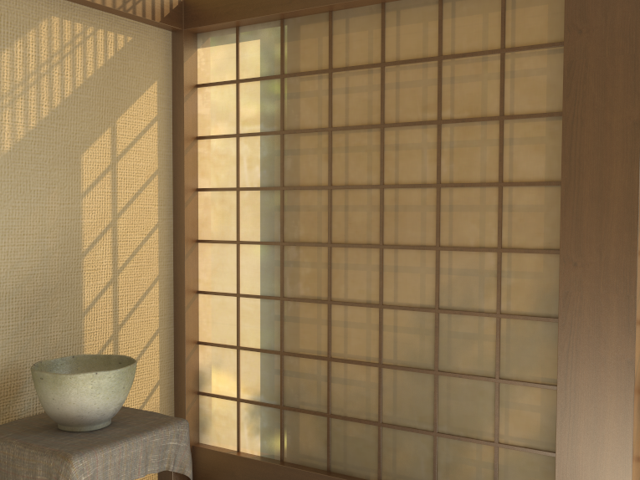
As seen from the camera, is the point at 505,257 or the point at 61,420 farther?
the point at 505,257

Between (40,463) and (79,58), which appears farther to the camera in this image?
(79,58)

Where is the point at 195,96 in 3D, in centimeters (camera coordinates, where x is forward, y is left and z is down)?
(361, 60, -69)

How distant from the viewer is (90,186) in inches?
126

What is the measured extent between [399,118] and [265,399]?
1.43m

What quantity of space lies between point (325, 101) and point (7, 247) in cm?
141

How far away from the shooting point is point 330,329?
3.23 metres

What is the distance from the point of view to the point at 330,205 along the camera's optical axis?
10.5 feet

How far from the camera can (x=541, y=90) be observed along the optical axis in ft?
8.87

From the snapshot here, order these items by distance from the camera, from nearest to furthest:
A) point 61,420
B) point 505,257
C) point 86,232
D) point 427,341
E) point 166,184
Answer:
point 61,420
point 505,257
point 427,341
point 86,232
point 166,184

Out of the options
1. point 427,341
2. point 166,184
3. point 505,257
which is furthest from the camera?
point 166,184

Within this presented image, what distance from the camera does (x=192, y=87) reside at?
3.59m

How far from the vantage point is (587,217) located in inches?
99.8

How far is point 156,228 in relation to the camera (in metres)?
3.51

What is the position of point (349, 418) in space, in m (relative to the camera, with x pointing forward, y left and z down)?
(3.19, -0.13, 0.77)

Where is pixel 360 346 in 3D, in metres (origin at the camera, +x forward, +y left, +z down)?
(3.15, -0.18, 0.45)

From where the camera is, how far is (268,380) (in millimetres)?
3427

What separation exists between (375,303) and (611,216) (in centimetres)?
104

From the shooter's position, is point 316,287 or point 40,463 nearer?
point 40,463

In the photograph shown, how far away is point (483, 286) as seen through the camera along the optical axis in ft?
9.33

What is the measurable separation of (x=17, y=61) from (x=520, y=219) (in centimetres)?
201

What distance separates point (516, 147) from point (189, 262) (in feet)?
5.45

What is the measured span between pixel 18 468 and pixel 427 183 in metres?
1.80
